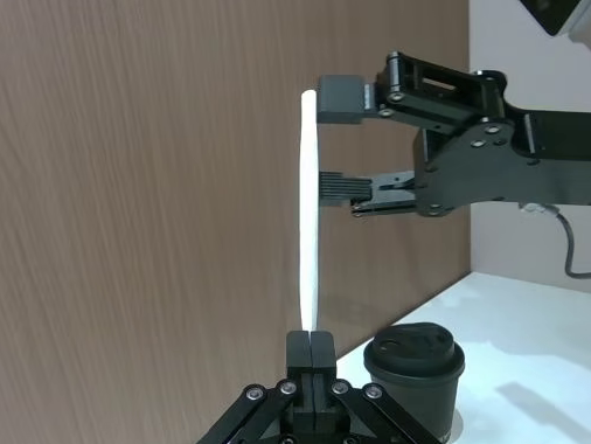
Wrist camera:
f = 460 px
I'd like the distance from the camera to the point at (478, 119). Answer: Approximately 17.9 centimetres.
Let me know whether the point at (326, 133) is farther from the camera than 100 centimetres. Reply YES or NO. Answer: NO.
Checking: how far is the point at (207, 240) from my camera right now? Answer: Approximately 44.3 centimetres.
